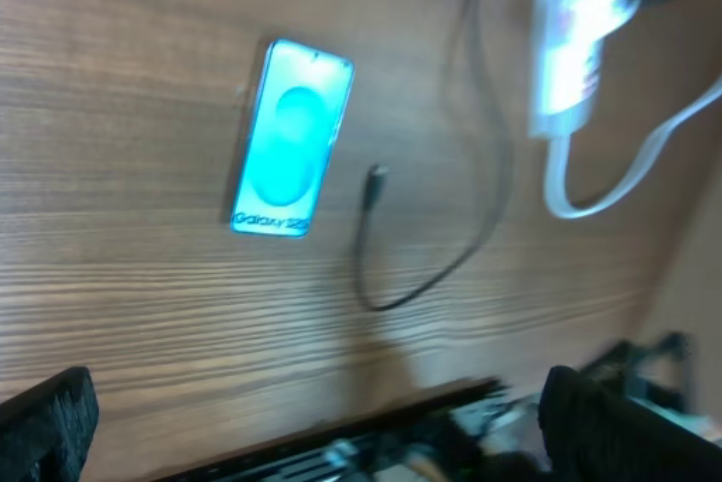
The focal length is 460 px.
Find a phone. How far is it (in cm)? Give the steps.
Pixel: (307, 77)
Opposite edges: (270, 233), (313, 50)
Apparent size = √((313 - 270)² + (233 - 50)²) = 188 px
True size ≈ 14.8 cm
Depth = focal length × true size / apparent size = 460 × 14.8 / 188 = 36.2 cm
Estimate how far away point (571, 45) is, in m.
0.419
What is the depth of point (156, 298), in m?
0.357
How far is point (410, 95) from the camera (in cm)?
41.1
